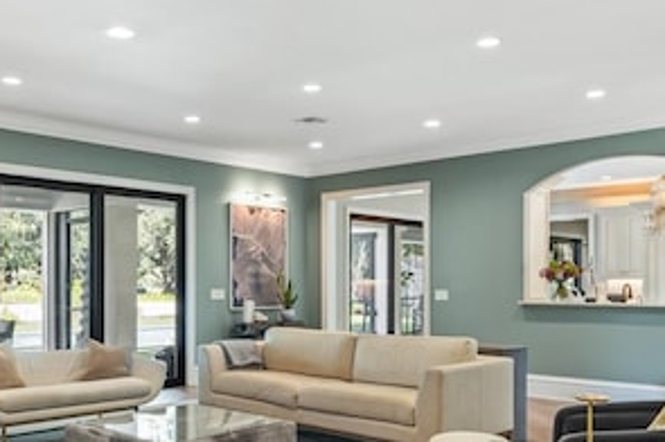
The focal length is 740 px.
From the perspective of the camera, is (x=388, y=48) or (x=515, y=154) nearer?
(x=388, y=48)

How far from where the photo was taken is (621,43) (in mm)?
5152

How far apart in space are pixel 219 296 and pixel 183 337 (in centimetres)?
68

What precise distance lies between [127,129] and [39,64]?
2.24 meters

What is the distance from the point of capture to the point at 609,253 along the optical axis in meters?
9.42

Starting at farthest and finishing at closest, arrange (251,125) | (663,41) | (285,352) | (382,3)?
(251,125)
(285,352)
(663,41)
(382,3)

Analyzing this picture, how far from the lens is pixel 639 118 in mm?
7283

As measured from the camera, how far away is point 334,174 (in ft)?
32.2

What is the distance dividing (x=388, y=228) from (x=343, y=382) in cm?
579

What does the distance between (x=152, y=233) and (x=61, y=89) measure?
2496 millimetres

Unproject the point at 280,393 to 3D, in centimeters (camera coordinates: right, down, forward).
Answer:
(-41, 134, 557)

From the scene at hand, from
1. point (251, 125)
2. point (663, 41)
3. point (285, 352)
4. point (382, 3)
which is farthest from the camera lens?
point (251, 125)

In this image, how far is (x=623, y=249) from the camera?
9315 mm

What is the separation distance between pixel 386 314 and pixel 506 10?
7243 millimetres

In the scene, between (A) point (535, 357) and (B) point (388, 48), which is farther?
(A) point (535, 357)

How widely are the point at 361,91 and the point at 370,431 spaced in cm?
276

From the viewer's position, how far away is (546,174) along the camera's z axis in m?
7.97

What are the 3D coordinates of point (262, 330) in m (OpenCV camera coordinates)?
(-0.86, 1.34, 8.81)

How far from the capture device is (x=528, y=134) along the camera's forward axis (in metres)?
7.98

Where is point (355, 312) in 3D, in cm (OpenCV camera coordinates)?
(31, 135, 1066)

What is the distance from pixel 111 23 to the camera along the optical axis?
4.51 m

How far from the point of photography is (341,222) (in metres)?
10.0

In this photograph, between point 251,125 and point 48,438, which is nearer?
point 48,438
